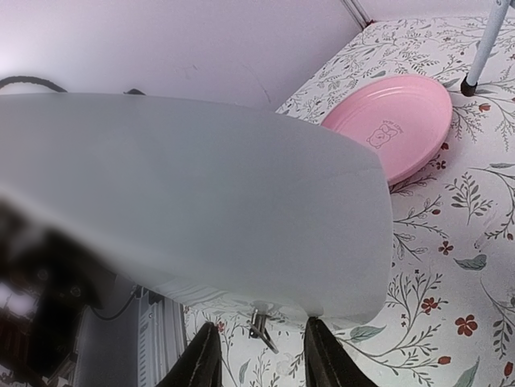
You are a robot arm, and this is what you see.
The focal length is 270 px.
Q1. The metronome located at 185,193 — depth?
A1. Maybe 0.085 meters.

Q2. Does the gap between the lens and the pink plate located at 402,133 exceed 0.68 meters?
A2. No

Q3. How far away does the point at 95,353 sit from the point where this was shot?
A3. The point at 95,353 sits about 0.513 meters away.

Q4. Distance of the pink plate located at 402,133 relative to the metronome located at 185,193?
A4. 0.295 meters

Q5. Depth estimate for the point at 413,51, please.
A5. Roughly 0.382 meters.

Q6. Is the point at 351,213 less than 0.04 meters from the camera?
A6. No

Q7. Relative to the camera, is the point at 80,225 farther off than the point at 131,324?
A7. No

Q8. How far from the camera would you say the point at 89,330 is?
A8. Depth: 0.631 meters.

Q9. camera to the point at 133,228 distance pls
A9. Depth: 0.078 meters.

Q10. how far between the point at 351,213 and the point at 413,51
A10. Close to 0.450 meters.

